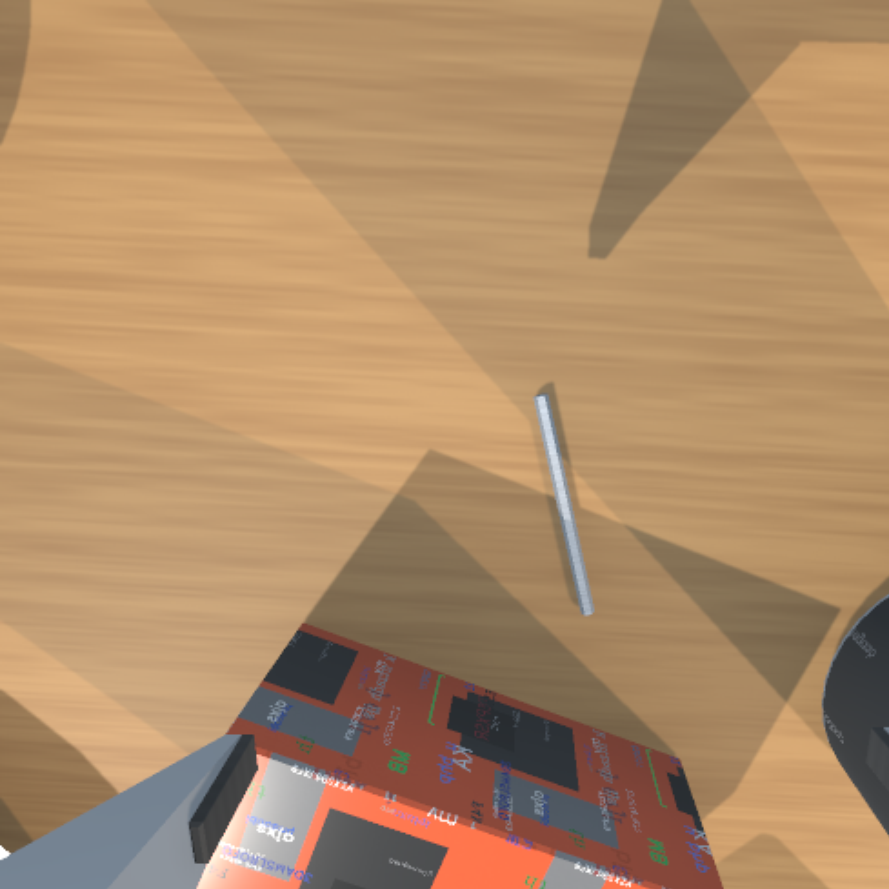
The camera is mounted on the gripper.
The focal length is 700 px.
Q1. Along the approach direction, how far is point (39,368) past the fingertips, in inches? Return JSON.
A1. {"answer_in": 3.0}

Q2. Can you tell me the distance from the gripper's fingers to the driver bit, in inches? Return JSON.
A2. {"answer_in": 2.8}

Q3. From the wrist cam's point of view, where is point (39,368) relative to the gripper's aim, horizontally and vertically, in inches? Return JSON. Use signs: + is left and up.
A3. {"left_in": 4.3, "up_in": 1.7}

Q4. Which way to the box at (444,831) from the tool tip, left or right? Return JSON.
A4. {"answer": "left"}

